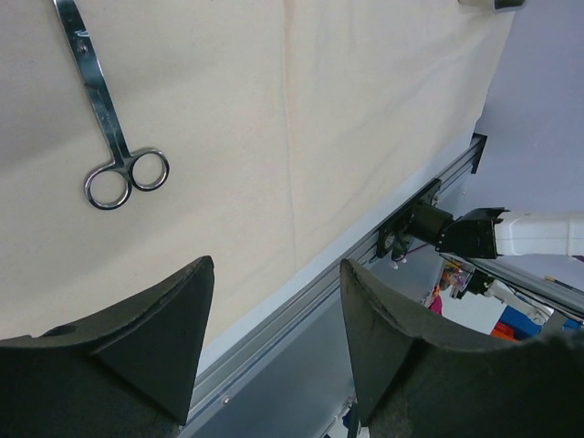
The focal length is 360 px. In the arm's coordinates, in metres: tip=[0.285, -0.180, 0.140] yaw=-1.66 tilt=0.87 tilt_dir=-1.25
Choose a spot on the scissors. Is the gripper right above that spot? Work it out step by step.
Scissors: at (122, 161)
Where the gripper would land: (136, 174)
Error right in the picture ≈ -0.007 m
Error up in the picture ≈ 0.010 m
Picture right, in the arm's axes = (cos(yaw), sin(yaw)) = (cos(-1.66), sin(-1.66)) = (-0.089, -0.996)
Picture up, in the arm's axes = (-sin(yaw), cos(yaw)) = (0.996, -0.089)
Move = error right * picture right + error up * picture up = -0.007 * (-0.089, -0.996) + 0.010 * (0.996, -0.089) = (0.011, 0.006) m
Target = tip + move = (0.285, -0.180) + (0.011, 0.006) = (0.296, -0.174) m
Length of the move = sqrt(0.011^2 + 0.006^2) = 0.013 m
Lined up (within 0.02 m)? 0.013 < 0.02, so yes
